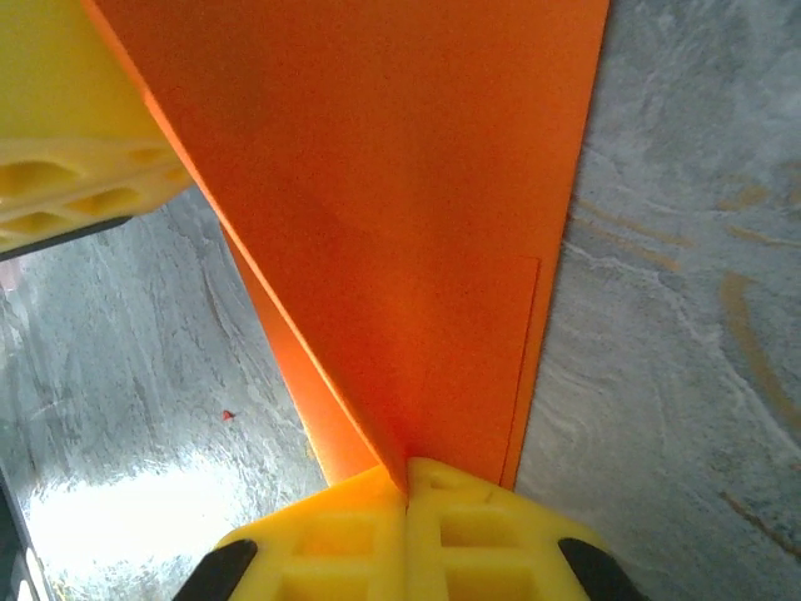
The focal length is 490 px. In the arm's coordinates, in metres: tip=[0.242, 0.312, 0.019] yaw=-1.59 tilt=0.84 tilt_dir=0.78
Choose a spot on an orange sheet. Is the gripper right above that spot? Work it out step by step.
Orange sheet: pixel (379, 149)
Going straight down, the gripper lands at: (422, 481)
Gap right in the image ≈ 0.005 m, after correcting for the viewing angle (in raw pixels, the point is left of the landing spot)
Gap up in the image ≈ 0.061 m
Image right, in the arm's axes = (cos(yaw), sin(yaw)) = (cos(-1.59), sin(-1.59)) = (-0.019, -1.000)
Image up, in the arm's axes = (-sin(yaw), cos(yaw)) = (1.000, -0.019)
Move = gap right * image right + gap up * image up = 0.005 * (-0.019, -1.000) + 0.061 * (1.000, -0.019) = (0.061, -0.006) m
Goal = tip + move = (0.242, 0.312) + (0.061, -0.006) = (0.303, 0.306) m
Length of the move = sqrt(0.061^2 + (-0.006)^2) = 0.061 m
Lined up (within 0.02 m)? 0.061 >= 0.02, so no
